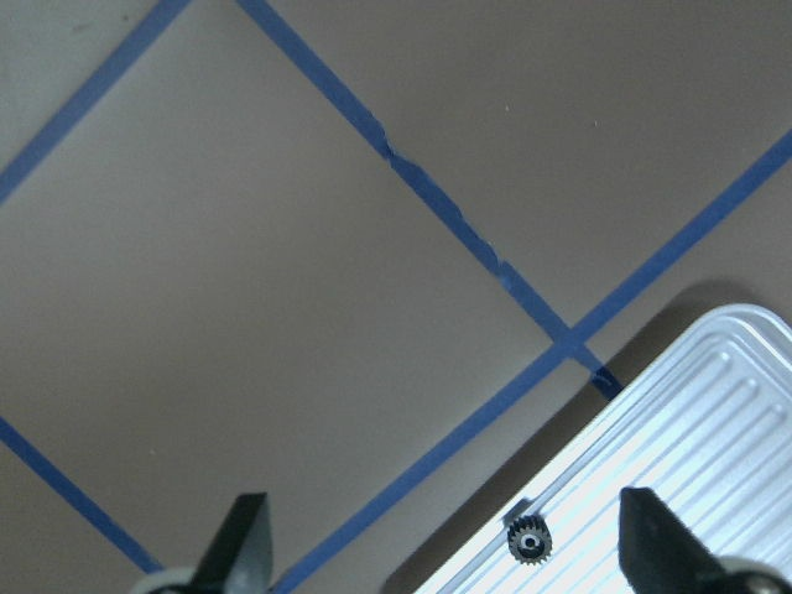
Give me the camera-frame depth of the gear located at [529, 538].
It's roughly 289 millimetres from the lens.

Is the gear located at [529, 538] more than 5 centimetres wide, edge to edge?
No

